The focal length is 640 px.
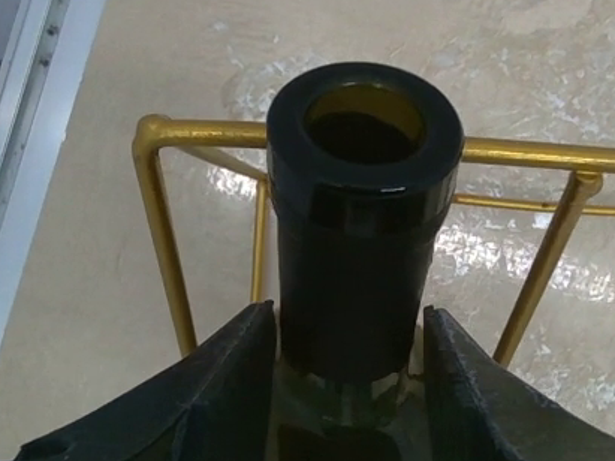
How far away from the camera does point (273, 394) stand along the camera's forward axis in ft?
0.457

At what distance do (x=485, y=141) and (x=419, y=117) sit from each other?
27 millimetres

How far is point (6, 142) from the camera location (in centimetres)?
35.4

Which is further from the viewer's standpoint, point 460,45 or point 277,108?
point 460,45

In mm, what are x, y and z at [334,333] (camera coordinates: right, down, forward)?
(5, 18, 117)

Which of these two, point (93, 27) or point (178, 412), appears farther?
point (93, 27)

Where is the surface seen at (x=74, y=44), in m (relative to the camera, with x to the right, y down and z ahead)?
(-0.118, -0.096, 0.341)

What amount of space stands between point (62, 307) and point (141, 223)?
0.058 meters

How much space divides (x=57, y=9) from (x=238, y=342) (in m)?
0.294

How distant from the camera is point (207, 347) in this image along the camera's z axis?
0.376ft

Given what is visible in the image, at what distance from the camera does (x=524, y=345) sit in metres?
0.328

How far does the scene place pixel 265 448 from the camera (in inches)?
5.55

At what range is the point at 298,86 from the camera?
0.099 metres

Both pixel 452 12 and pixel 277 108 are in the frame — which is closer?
pixel 277 108

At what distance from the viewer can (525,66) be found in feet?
1.055

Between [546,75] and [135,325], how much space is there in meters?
0.248

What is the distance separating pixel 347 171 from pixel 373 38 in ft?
0.835

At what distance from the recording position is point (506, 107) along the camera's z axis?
32.3 cm

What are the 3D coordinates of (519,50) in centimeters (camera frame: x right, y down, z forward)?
(11.1, -9.4, 32.1)

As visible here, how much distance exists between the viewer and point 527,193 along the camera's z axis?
0.325 m
